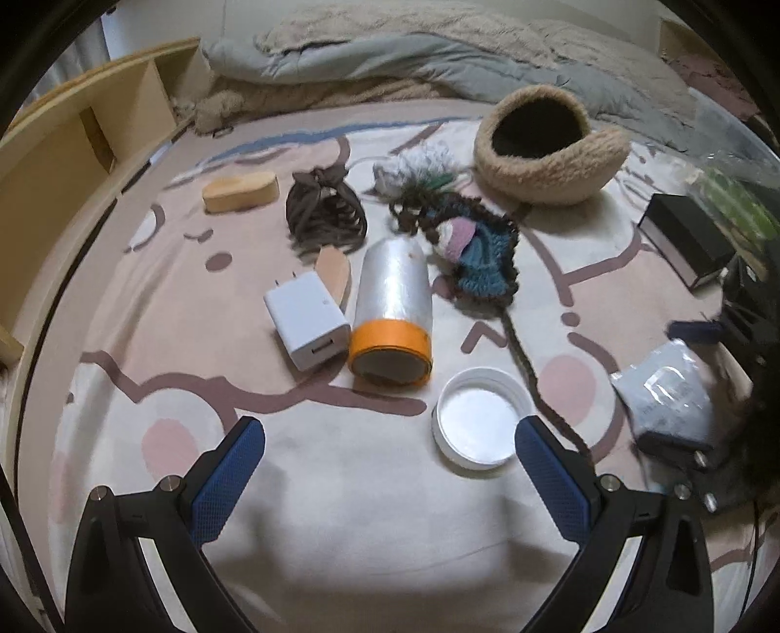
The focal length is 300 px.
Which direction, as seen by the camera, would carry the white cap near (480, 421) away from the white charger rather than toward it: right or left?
right

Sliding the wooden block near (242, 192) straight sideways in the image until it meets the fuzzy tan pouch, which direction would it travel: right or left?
right

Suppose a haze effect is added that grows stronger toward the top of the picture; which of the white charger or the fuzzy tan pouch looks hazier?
the fuzzy tan pouch

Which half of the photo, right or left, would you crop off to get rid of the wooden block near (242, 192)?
left

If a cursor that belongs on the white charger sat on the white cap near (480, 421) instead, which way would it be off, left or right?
right

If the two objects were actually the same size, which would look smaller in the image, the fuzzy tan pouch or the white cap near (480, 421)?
the fuzzy tan pouch

